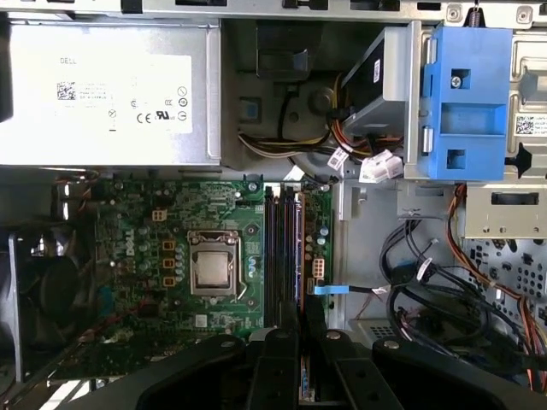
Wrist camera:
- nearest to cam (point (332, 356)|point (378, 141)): point (332, 356)
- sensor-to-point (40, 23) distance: 18.2 centimeters
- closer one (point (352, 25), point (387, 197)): point (352, 25)
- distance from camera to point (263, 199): 33.6 centimeters
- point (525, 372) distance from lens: 25.2 centimeters
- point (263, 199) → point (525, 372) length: 25.4 centimeters
